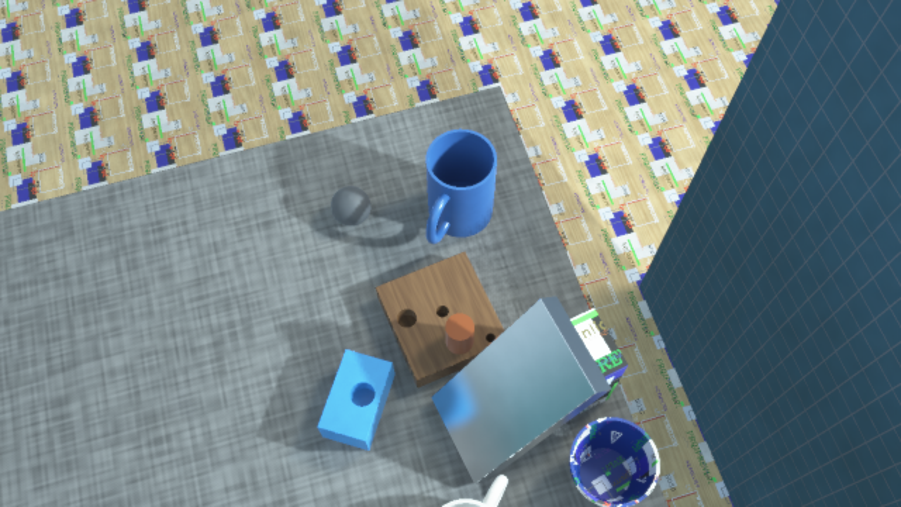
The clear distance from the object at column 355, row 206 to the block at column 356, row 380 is 14.4 cm.
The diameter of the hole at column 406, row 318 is 2.0 cm.
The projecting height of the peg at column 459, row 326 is 4.0 cm.
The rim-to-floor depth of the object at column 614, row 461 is 5.4 cm.
